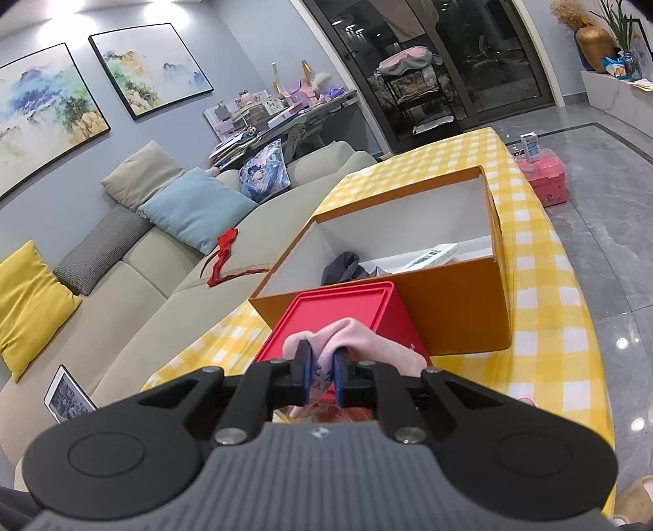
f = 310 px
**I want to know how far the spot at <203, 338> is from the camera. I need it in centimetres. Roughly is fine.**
59 centimetres

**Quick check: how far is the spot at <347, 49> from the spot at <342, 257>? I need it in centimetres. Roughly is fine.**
246 centimetres

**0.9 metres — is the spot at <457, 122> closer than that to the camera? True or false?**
False

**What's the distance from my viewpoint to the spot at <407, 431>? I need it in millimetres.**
61 millimetres

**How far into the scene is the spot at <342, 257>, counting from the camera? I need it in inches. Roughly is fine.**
20 inches

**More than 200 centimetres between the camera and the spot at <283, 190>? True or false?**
False

